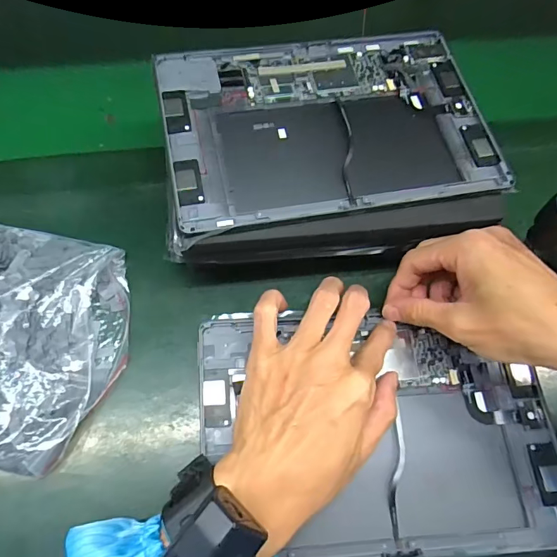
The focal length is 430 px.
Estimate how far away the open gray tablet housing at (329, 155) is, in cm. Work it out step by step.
Edges: (166, 156), (480, 112)
True size ≈ 25.1 cm
Size in pixels = sqrt((480 - 166)^2 + (156 - 112)^2) = 317 px
Depth = focal length * true size / size in pixels = 430 * 25.1 / 317 = 34.0 cm
